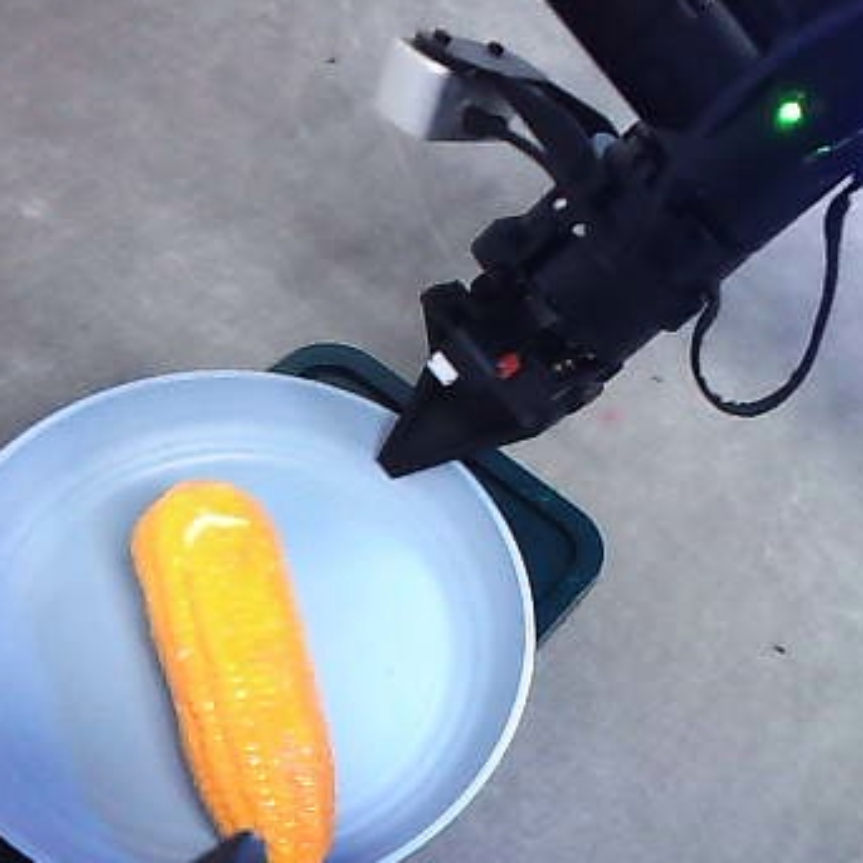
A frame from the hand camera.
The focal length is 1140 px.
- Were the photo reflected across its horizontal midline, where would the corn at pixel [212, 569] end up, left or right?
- Left.
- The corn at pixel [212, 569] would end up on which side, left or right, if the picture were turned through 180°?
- Right.
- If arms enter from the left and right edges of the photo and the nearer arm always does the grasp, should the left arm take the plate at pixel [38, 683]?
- Yes.
